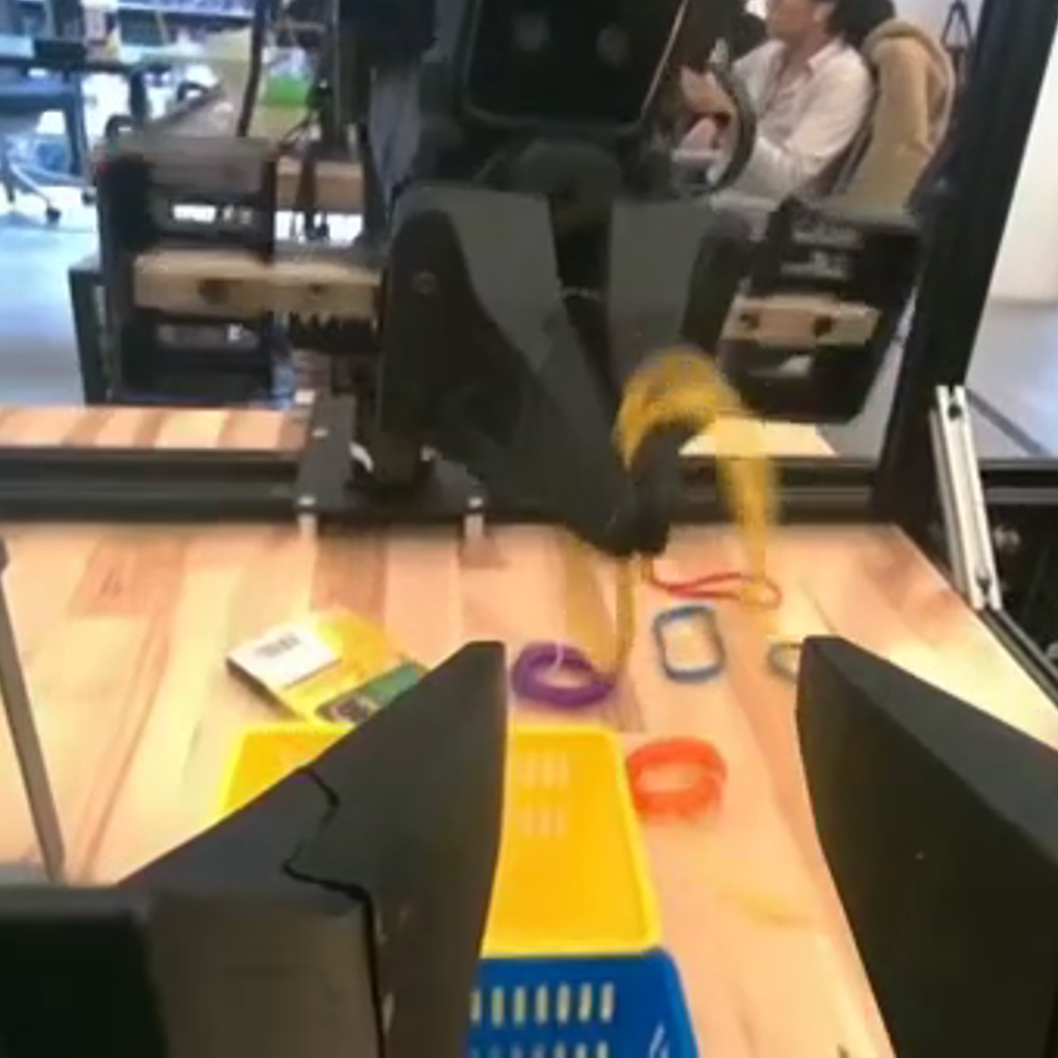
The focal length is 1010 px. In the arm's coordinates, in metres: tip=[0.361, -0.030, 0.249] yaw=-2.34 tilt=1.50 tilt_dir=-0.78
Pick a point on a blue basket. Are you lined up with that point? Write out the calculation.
Blue basket: pixel (555, 1006)
Spot straight below the gripper: below the image
Error right in the image ≈ -0.003 m
Error up in the image ≈ 0.135 m
Image right, in the arm's axes = (cos(yaw), sin(yaw)) = (cos(-2.34), sin(-2.34)) = (-0.696, -0.718)
Image up, in the arm's axes = (-sin(yaw), cos(yaw)) = (0.718, -0.696)
Move = error right × image right + error up × image up = -0.003 × (-0.696, -0.718) + 0.135 × (0.718, -0.696) = (0.099, -0.092) m
New position = tip + move = (0.361, -0.030) + (0.099, -0.092) = (0.460, -0.122) m
Distance to move = √(0.099² + (-0.092)²) = 0.135 m
Lined up (within 0.02 m)? 0.135 ≥ 0.02, so no
